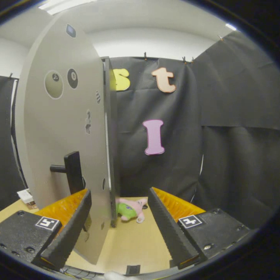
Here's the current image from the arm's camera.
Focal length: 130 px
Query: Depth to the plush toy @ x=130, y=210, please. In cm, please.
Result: 60.8
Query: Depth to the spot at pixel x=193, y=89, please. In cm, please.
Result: 91.6
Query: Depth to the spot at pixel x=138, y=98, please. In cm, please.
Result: 93.1
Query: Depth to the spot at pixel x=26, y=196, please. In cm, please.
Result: 49.0
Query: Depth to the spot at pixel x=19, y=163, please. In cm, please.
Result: 82.2
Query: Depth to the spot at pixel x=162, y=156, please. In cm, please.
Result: 97.1
